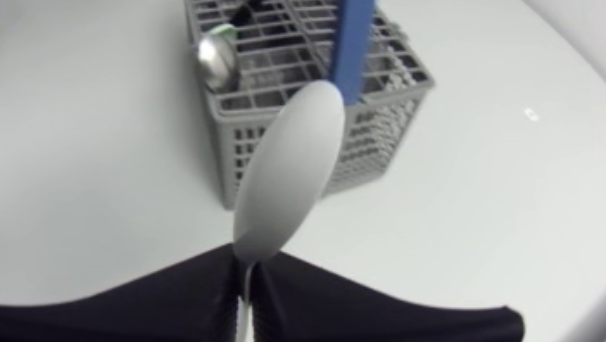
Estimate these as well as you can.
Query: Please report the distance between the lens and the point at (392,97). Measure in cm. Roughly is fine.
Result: Roughly 25 centimetres from the viewpoint.
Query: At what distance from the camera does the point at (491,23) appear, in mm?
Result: 535 millimetres, roughly.
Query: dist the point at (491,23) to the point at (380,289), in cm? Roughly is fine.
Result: Around 46 centimetres, point to point.
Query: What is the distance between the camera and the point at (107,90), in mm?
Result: Maybe 366 millimetres.
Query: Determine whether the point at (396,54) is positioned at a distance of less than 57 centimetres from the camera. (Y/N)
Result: Y
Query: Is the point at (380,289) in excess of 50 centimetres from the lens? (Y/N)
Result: N
